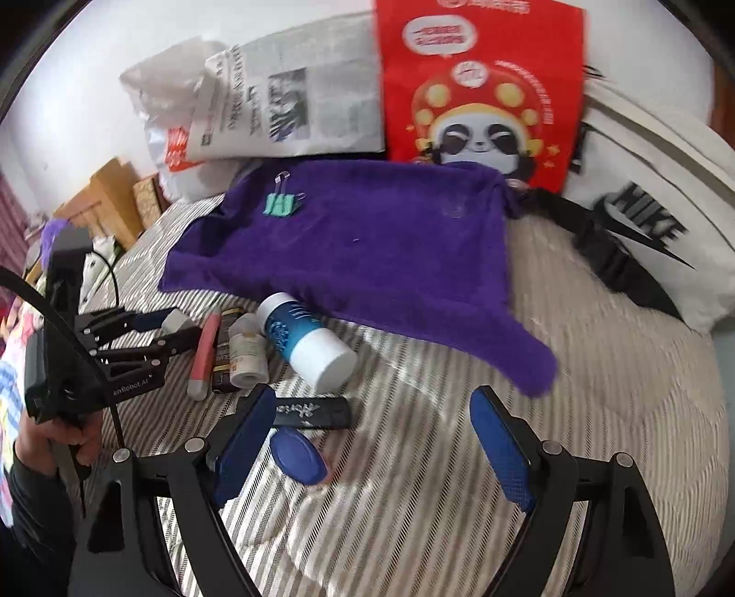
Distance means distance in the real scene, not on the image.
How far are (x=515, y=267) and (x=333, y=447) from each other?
0.215 metres

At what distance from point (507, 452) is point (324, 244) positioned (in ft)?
0.798

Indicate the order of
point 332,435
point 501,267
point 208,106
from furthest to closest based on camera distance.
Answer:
point 208,106, point 501,267, point 332,435

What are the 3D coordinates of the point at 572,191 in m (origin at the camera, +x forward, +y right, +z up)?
(0.256, 0.241, 0.147)

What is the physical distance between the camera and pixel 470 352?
185mm

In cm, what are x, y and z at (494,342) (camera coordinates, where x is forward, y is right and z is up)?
(16.8, 7.7, -1.9)

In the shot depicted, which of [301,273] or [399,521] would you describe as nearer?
[399,521]

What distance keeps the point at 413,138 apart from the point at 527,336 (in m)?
0.263

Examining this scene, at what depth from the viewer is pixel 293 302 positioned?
0.194 meters

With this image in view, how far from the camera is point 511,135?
24.2cm

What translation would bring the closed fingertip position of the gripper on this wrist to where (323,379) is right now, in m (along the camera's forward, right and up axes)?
(0.035, -0.031, -0.003)

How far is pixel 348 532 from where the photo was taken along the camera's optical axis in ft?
0.412

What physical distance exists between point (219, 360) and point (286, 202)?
0.203 meters

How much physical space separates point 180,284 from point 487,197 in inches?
13.86

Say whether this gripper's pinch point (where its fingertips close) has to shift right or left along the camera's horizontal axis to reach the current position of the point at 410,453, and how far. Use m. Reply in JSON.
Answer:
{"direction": "right", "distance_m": 0.021}

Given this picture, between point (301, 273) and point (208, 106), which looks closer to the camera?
point (301, 273)

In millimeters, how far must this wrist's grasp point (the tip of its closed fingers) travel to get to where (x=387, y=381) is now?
56

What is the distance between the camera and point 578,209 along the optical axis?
251 millimetres

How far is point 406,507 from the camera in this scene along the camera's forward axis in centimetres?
13.3

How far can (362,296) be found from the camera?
7.37 inches

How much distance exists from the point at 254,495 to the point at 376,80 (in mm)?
406

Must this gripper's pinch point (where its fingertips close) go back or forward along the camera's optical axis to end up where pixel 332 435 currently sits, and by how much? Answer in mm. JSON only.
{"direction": "forward", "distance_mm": 35}

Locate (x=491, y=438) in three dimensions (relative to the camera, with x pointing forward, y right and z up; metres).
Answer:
(0.088, 0.042, -0.045)

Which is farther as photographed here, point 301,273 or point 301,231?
point 301,231

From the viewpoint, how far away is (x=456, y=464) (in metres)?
0.145

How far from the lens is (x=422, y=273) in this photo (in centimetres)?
23.4

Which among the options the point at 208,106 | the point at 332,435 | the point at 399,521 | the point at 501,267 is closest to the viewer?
the point at 399,521
